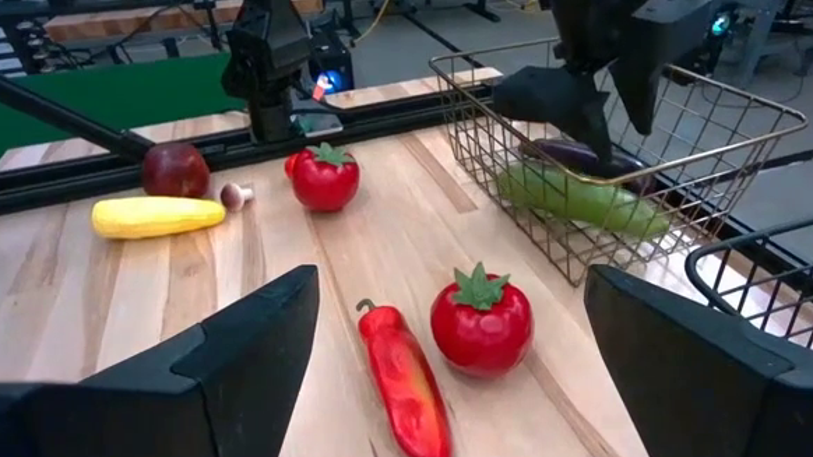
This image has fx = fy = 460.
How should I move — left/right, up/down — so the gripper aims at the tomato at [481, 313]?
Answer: right 0.028 m, down 0.105 m
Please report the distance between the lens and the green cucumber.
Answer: 0.404 m
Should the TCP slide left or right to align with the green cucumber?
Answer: right
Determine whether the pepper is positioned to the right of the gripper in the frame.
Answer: no
